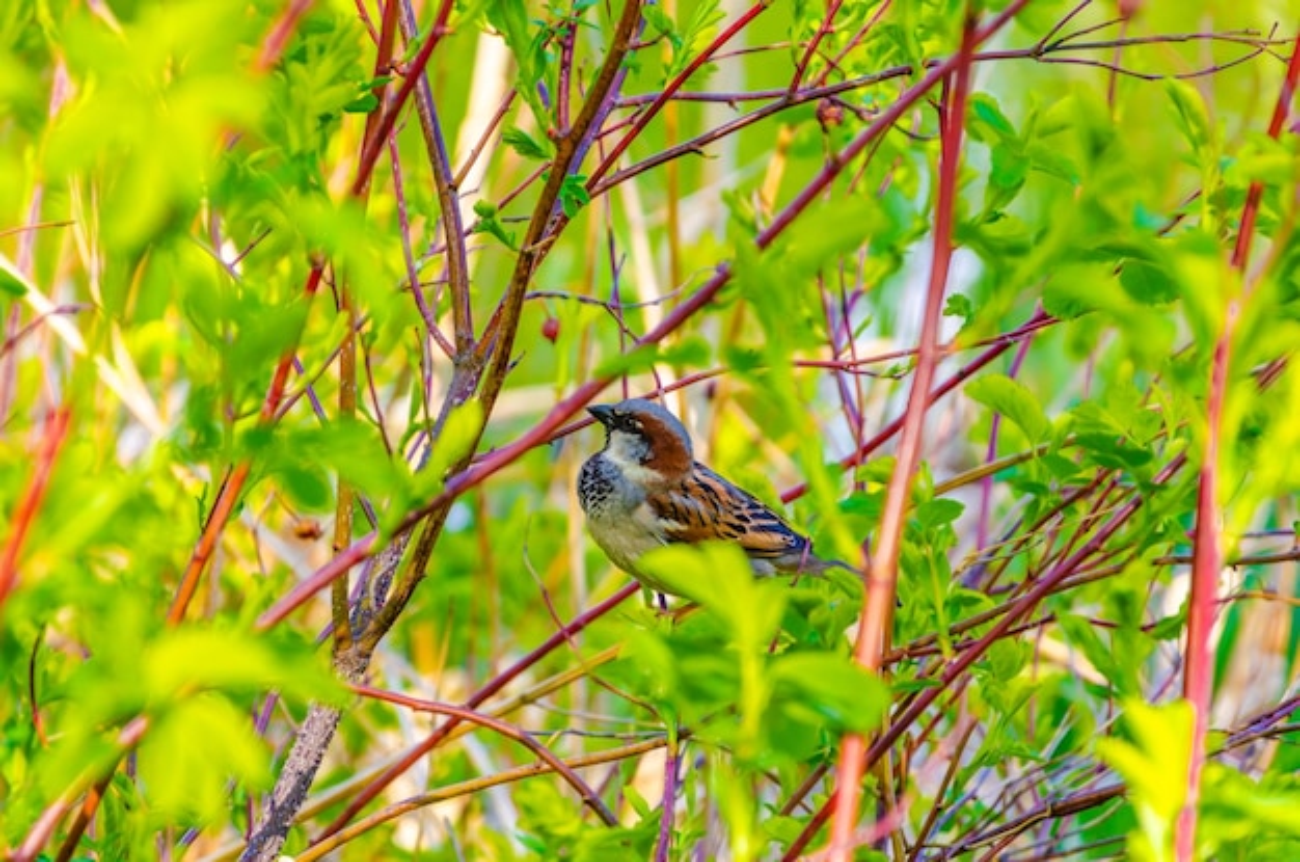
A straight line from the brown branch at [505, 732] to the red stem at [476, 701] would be 4.8 inches long.
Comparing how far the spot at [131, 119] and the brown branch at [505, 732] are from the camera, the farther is the brown branch at [505, 732].
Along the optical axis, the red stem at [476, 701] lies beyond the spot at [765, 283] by 10.3 inches.
